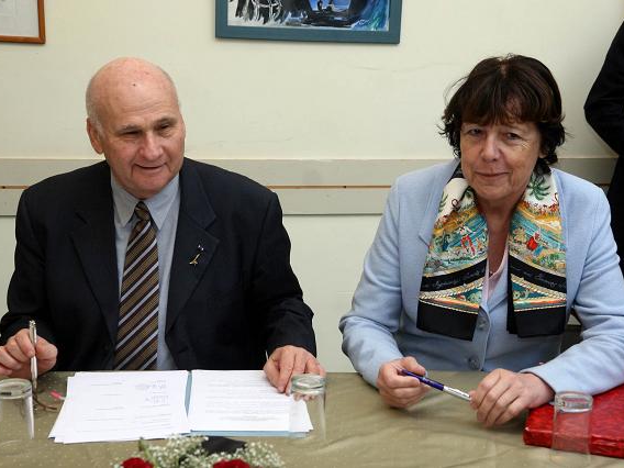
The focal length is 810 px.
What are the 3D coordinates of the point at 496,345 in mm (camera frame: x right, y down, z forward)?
(492, 298, 2170)

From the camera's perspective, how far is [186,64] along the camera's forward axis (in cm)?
353

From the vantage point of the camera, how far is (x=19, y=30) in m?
3.40

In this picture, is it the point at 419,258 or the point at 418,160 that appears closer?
the point at 419,258

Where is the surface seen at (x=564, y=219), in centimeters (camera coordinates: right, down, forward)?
(68, -4, 220)

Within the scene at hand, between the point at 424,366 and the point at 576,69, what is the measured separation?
2159 millimetres

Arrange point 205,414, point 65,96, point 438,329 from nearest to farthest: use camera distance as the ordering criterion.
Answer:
point 205,414
point 438,329
point 65,96

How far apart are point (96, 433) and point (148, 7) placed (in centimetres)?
228

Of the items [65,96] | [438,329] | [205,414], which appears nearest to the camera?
[205,414]

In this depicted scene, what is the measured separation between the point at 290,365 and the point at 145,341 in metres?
0.49

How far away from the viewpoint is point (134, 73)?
2213 mm

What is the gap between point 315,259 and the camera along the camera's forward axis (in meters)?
3.80

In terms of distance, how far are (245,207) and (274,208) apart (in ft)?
0.29

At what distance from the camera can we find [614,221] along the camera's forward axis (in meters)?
3.65

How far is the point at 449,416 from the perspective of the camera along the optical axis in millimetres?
1776

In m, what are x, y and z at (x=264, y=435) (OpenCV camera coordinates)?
(-0.10, 0.41, 1.66)

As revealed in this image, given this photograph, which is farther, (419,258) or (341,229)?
(341,229)

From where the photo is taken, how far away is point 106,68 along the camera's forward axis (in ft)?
7.31

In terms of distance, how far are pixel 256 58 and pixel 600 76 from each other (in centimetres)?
152

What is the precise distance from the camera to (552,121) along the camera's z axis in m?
2.15

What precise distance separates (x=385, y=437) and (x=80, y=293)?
100 centimetres

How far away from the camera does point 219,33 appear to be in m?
3.49

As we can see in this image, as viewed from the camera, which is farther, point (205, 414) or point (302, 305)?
point (302, 305)
